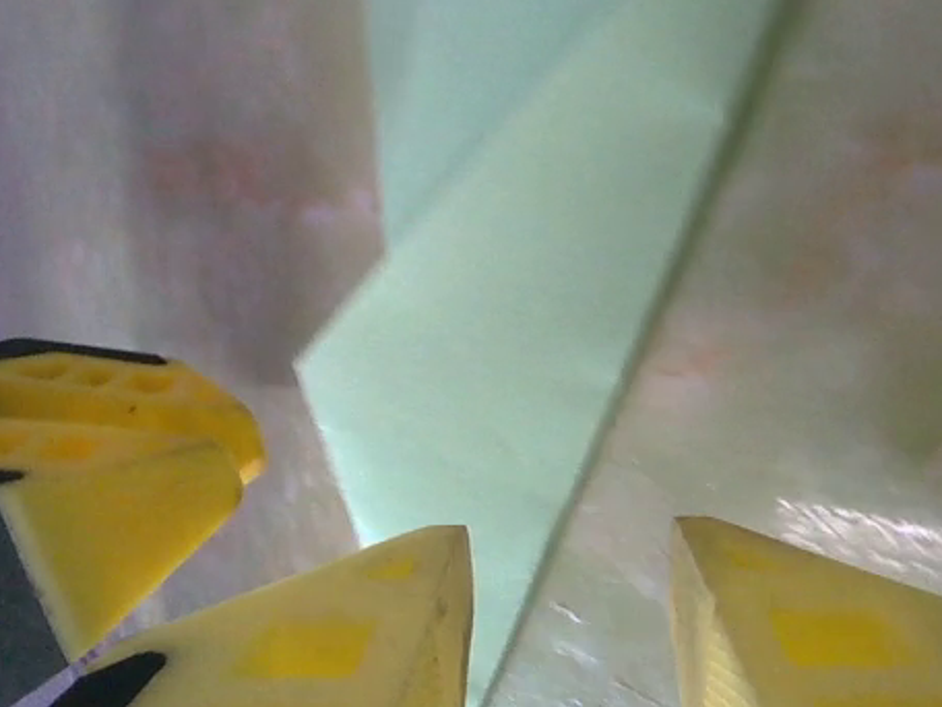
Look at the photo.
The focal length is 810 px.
end effector lateral offset to the paper seen at 463,383:
Left by 2.0 cm.
forward distance from the gripper tips along the gripper's axis to the paper seen at 463,383:
6.6 cm.
